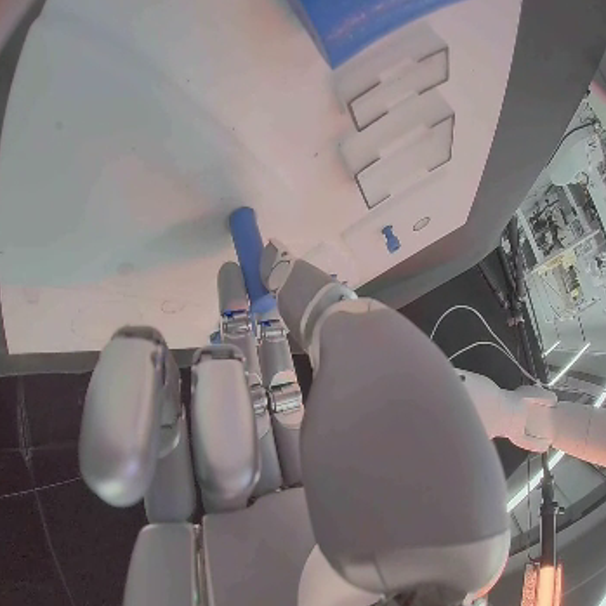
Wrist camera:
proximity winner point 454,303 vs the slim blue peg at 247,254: the slim blue peg at 247,254
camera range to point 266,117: 4 inches
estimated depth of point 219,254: 7 inches
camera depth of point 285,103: 4 inches
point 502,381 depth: 22 inches
